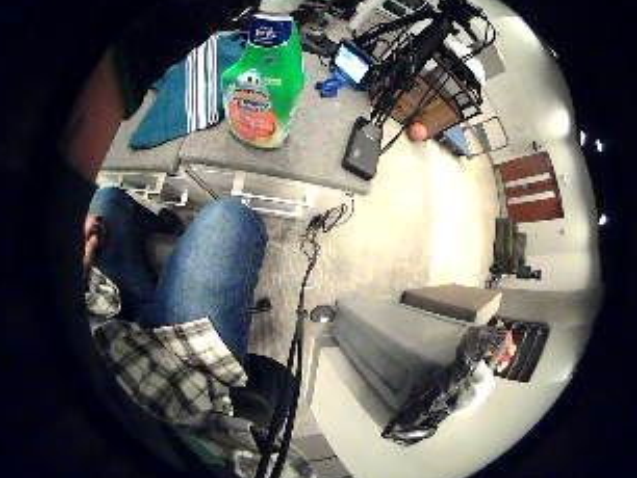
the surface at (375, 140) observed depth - 284mm
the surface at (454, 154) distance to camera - 1283mm
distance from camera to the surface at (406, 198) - 1052mm
